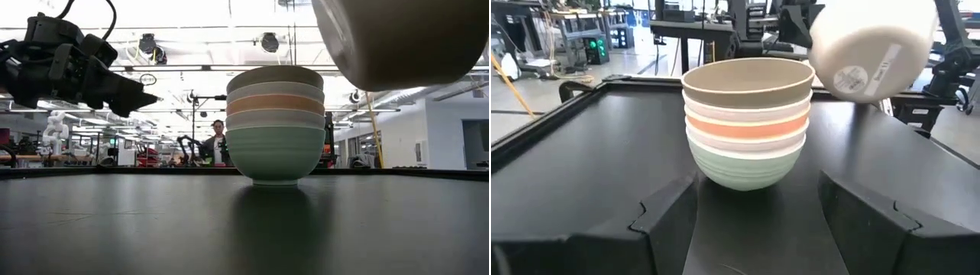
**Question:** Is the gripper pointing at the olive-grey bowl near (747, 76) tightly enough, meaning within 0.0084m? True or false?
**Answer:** false

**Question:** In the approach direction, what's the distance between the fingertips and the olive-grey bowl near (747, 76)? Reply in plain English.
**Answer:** Around 0.26m to go.

